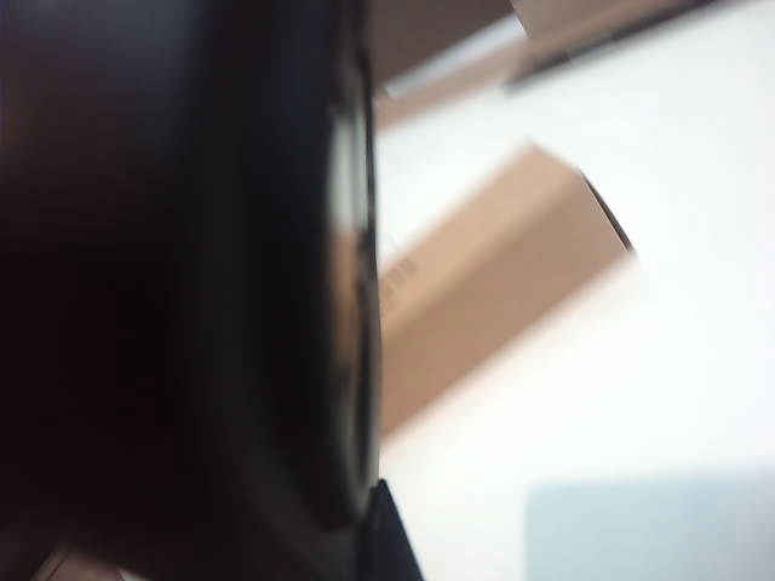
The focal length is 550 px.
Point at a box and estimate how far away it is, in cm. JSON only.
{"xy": [537, 233], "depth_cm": 30.2}
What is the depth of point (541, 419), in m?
0.287
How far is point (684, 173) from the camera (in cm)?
33.8
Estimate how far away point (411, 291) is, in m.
0.321
